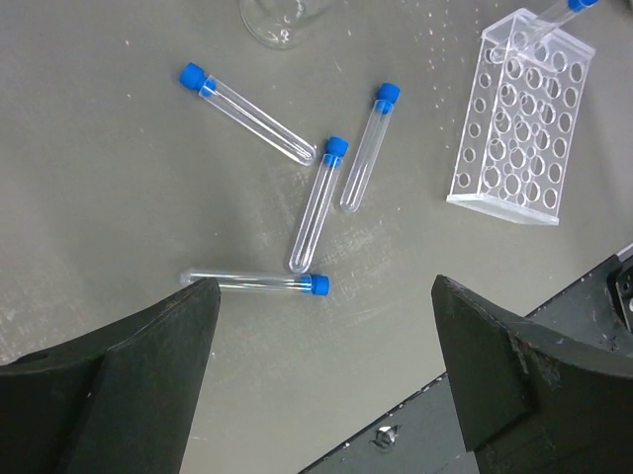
Prompt: How far off are the gripper fingertips from the blue cap @ (319, 280)? Give it in millimeters. Return JSON.
Response: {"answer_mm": 91}

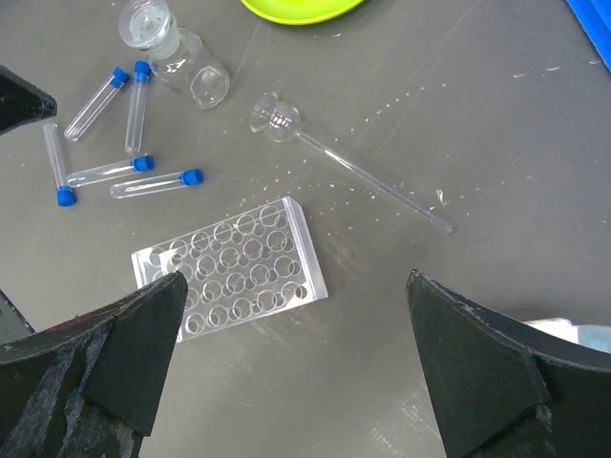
Prompt: How far off are the gripper fingertips from the blue cap @ (192, 176)? Give it in millimeters. Return JSON.
Response: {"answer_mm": 196}

